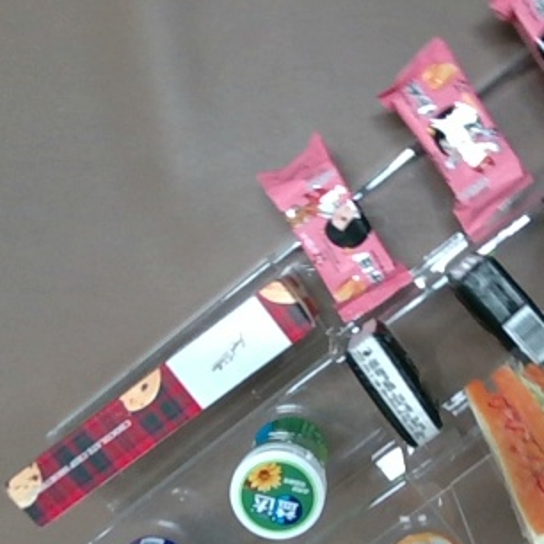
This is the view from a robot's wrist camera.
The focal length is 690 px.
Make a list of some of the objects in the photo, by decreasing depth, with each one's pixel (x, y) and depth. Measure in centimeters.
1. pink snack packet: [335, 233]; 47.6 cm
2. pink snack packet: [432, 95]; 46.0 cm
3. red plaid cookie box: [280, 315]; 44.1 cm

